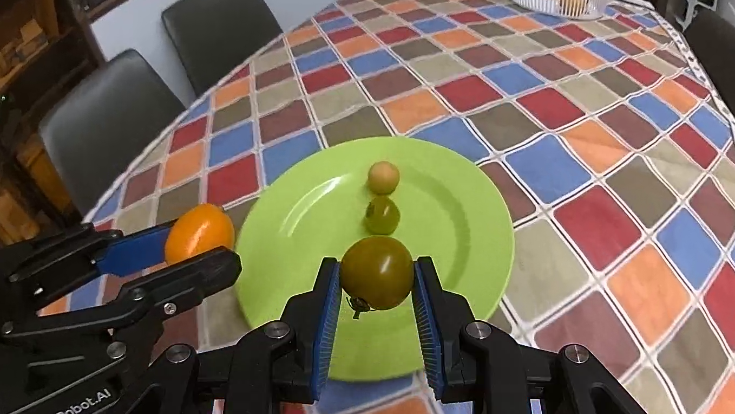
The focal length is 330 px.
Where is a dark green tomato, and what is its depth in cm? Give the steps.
Pixel: (381, 213)
Endpoints: (365, 212), (399, 219)
Span in the image = √((399 − 365)² + (219 − 212)²) = 35 px
True span ≈ 2.7 cm
Distance from the camera = focal length × true span / span in the image = 330 × 2.7 / 35 = 25.5 cm
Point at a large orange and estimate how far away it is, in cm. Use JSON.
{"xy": [204, 227], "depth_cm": 14.6}
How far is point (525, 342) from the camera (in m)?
0.19
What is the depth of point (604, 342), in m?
0.17
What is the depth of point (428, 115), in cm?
37.3
